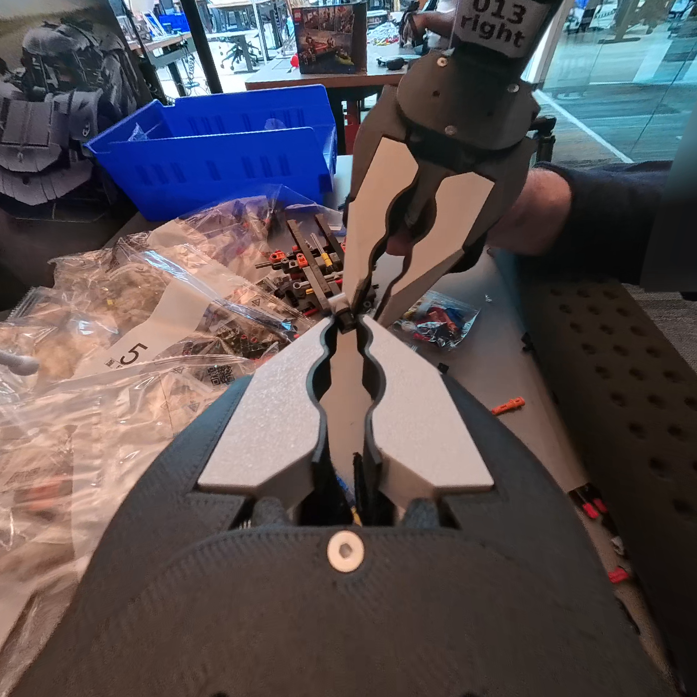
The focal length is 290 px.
Query: What is the depth value of the point at (570, 224)?
Result: 24.5 cm
Query: Quick one: the point at (212, 480) or the point at (579, 358), which is farther out from the camera?
Result: The point at (579, 358)
Query: Which is nearer in depth, the point at (134, 157) or the point at (468, 477)?
Result: The point at (468, 477)
Query: What is the distance between the point at (579, 358) and the point at (468, 477), measured point to point?
Result: 20.8 cm
